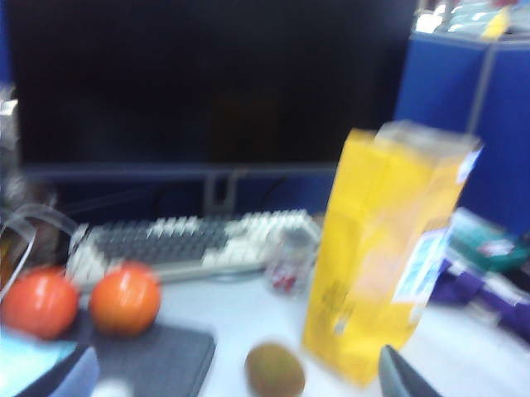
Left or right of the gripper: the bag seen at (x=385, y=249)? Right.
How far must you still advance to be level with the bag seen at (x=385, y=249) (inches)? Roughly 9.8 in.
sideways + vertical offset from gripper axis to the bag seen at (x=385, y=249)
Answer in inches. 4.8 in to the right; 6.0 in down.
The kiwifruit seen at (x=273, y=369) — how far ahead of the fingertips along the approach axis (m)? Roughly 0.195 m.
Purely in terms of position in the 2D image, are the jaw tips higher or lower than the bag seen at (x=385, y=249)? Lower.
